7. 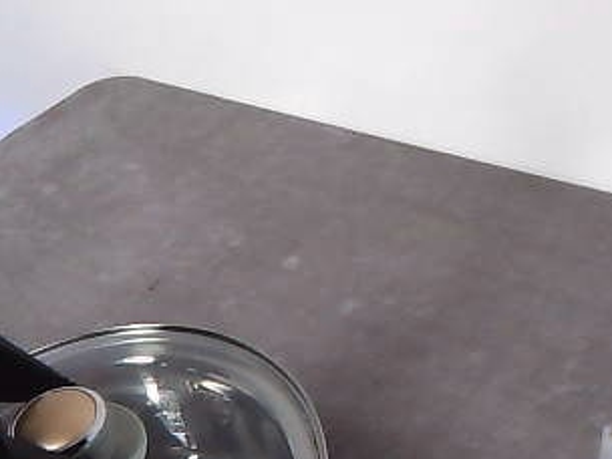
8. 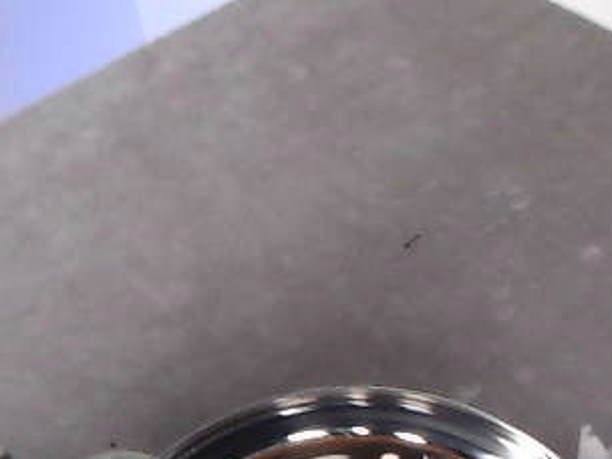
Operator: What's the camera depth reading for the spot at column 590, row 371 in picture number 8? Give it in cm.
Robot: Around 54.9 centimeters.
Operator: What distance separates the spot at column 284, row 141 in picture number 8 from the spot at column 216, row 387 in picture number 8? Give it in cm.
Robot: 23.1 centimeters or so.
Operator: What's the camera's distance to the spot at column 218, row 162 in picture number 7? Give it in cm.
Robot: I'd estimate 92.6 centimeters.
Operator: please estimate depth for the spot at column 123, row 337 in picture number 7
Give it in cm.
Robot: Estimated at 52.3 centimeters.
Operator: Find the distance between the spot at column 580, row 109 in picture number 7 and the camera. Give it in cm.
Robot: It's roughly 77.7 centimeters from the lens.
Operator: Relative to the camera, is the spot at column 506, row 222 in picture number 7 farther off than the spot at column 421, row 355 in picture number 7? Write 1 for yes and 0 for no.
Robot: 1
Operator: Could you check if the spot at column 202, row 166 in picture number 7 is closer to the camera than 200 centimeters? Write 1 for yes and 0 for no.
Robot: 1
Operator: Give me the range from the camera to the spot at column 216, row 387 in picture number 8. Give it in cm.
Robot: About 56.7 centimeters.
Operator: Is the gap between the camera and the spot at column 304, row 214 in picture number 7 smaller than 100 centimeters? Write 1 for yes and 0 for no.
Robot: 1
